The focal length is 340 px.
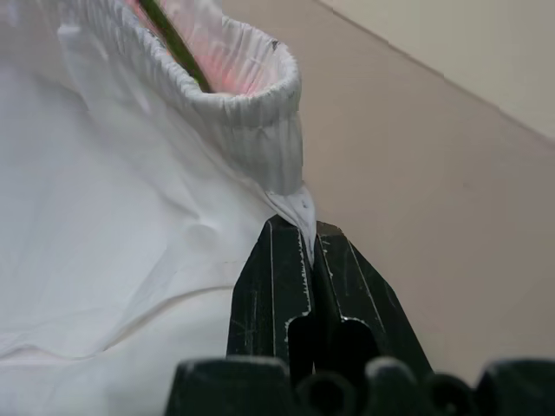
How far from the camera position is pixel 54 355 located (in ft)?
0.467

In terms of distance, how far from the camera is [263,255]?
0.232ft

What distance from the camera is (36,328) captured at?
15.0cm

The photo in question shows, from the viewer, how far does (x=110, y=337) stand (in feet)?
0.451

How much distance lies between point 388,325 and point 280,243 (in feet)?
0.085

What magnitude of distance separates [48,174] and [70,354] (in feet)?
0.306

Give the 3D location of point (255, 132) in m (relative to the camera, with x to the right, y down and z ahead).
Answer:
(-0.003, -0.015, 0.071)

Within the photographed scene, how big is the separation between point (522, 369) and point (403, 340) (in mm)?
17

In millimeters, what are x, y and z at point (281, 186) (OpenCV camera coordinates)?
(2, -4, 77)

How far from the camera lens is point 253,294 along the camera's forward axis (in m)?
0.064

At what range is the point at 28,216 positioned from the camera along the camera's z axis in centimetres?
17.3

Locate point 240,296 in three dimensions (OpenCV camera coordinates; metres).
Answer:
(-0.006, 0.017, 0.065)

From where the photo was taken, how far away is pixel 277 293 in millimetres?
63

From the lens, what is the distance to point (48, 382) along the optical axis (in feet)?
0.452

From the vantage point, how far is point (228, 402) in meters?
0.046
